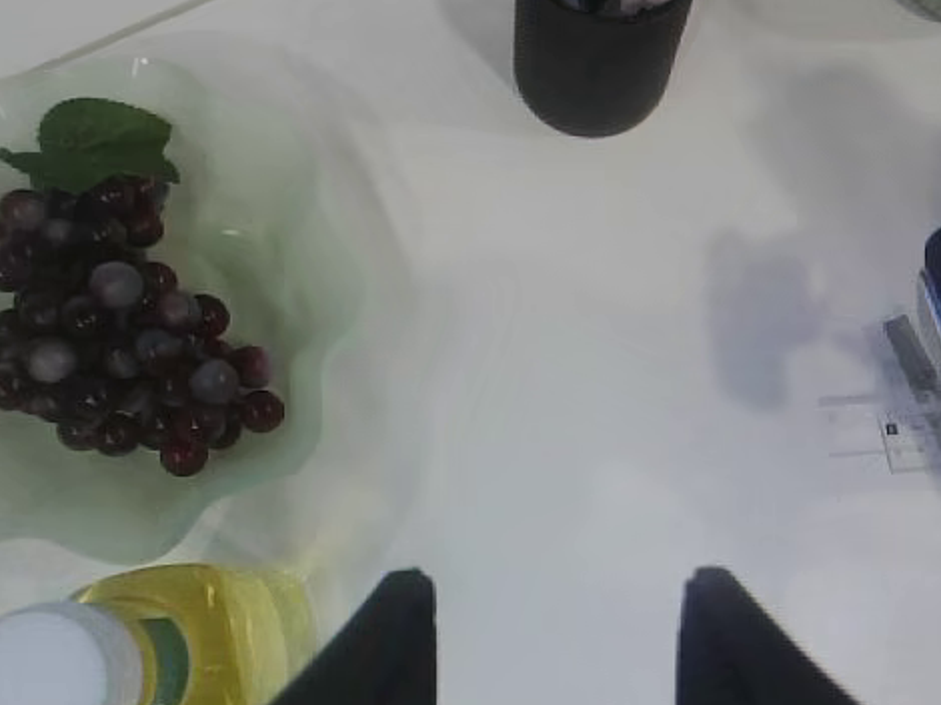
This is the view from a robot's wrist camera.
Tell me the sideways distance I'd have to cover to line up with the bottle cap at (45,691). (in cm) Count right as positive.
-12.3
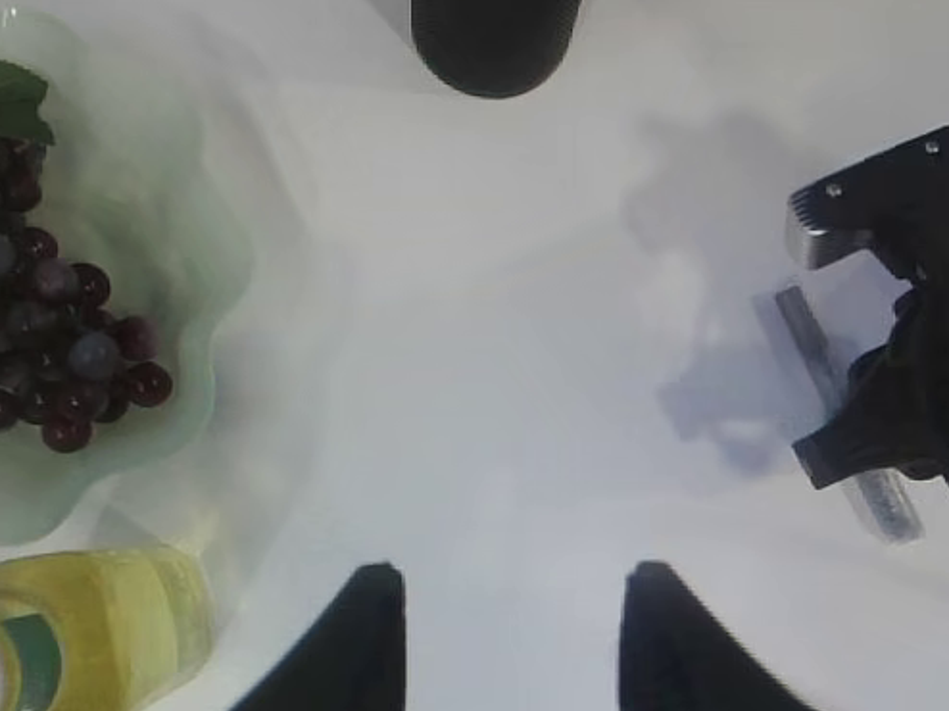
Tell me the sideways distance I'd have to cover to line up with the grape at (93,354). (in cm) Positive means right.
-15.6
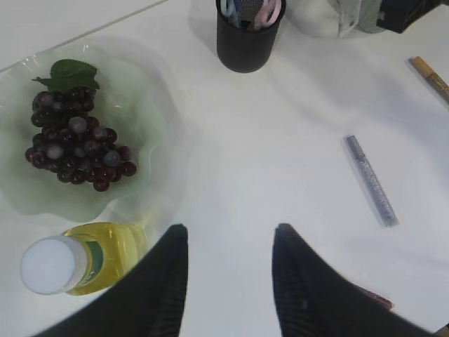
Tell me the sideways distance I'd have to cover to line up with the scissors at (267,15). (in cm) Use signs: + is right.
+4.6
